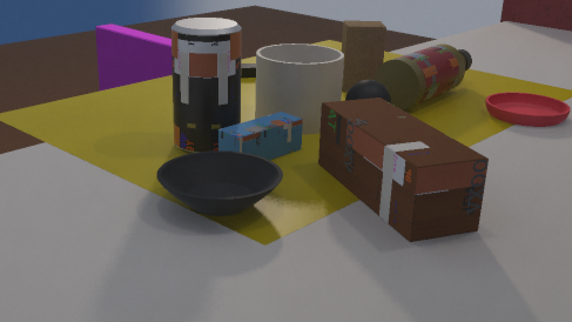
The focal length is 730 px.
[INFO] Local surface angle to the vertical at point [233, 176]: 49°
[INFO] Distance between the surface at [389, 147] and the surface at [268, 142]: 0.156 m
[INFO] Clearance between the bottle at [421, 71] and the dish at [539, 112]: 0.048 m
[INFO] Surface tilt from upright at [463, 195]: 0°
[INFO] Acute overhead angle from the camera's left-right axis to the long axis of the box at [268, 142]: 46°
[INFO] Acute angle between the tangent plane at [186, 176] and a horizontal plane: 44°
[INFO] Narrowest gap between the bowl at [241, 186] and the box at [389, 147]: 0.063 m
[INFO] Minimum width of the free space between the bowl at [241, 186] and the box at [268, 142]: 0.022 m
